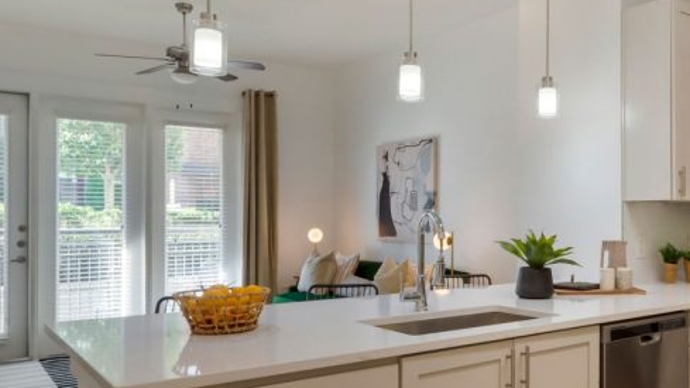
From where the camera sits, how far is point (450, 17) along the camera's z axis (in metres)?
5.34

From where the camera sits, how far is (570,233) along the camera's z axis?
342cm

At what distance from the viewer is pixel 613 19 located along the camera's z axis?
10.5 ft

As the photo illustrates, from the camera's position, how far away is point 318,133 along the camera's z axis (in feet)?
24.5

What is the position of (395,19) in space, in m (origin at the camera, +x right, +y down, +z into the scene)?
(0.44, -1.45, 5.53)

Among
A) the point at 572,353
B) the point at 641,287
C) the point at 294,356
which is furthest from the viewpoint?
the point at 641,287

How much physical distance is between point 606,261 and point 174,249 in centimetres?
472

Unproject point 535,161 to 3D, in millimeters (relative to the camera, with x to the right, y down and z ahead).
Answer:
(1101, -188, 3672)

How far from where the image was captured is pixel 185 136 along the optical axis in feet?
22.6

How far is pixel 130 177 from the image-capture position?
666cm

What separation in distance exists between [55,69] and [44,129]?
1.72 feet

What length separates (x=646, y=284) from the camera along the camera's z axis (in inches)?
124

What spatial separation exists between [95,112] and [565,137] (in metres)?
4.56

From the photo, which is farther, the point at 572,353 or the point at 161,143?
the point at 161,143

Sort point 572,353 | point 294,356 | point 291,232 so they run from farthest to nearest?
point 291,232 → point 572,353 → point 294,356

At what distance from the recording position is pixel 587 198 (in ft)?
10.9

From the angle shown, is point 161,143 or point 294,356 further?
point 161,143

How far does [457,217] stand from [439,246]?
121 inches

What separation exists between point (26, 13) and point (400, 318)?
4.79 metres

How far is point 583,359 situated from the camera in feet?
7.34

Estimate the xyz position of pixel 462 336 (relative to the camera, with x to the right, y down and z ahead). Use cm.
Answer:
(36, 43, 195)

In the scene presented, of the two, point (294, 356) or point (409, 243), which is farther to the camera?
point (409, 243)

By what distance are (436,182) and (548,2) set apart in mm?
2406
